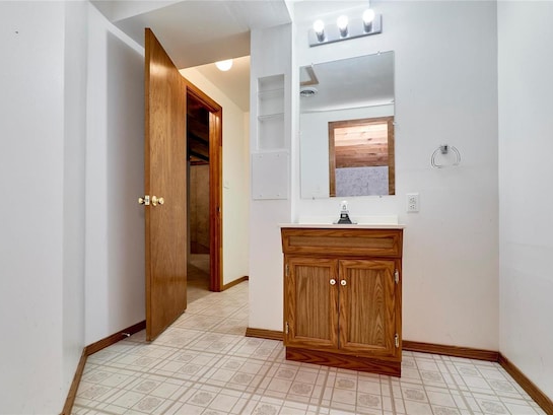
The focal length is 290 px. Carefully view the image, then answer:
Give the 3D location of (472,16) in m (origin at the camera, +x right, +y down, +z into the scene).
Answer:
(1.20, -1.16, 1.73)

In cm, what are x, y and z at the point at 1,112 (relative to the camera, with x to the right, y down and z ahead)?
(-92, -32, 96)

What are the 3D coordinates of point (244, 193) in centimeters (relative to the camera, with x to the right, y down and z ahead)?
(-45, -20, 397)

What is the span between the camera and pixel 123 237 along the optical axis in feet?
6.83

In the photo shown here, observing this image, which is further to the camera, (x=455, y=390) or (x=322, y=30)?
(x=322, y=30)

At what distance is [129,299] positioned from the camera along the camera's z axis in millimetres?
2113

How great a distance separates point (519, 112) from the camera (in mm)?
1471

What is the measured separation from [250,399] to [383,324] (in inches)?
29.8

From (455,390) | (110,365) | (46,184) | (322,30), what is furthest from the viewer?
(322,30)

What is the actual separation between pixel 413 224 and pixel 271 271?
1.00m

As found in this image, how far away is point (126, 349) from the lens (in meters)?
1.86

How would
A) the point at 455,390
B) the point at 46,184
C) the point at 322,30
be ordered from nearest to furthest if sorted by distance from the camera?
the point at 46,184 → the point at 455,390 → the point at 322,30

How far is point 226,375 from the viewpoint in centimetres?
153

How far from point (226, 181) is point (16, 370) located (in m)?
2.66

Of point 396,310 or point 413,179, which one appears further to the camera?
point 413,179

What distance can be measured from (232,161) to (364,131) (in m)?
2.04

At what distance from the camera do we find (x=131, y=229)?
2.16 m

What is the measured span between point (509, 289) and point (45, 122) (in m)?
2.37

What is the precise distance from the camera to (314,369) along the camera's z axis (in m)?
1.59

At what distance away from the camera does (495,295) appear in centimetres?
167

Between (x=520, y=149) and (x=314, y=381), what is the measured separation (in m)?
1.60

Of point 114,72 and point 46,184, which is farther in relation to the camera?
point 114,72

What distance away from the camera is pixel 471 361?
5.44 feet
